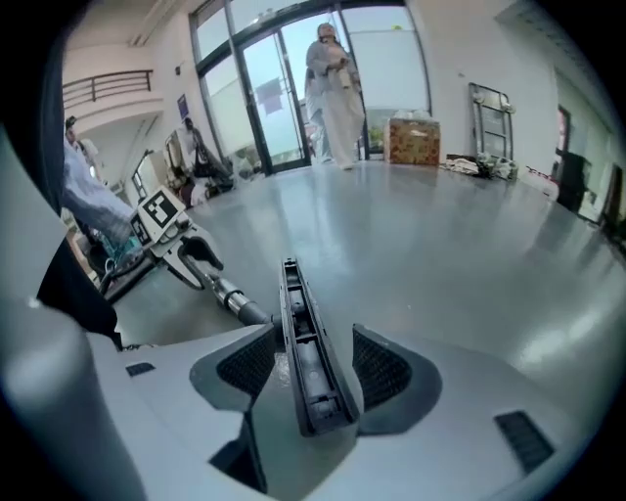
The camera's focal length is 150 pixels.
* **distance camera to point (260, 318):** 227 mm
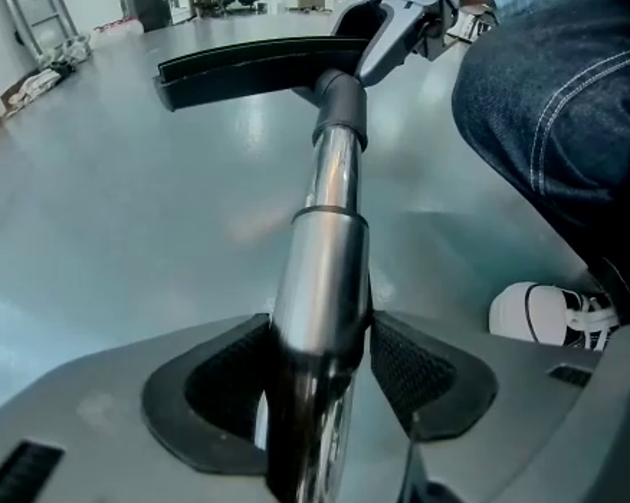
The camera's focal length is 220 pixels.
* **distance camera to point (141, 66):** 516 mm
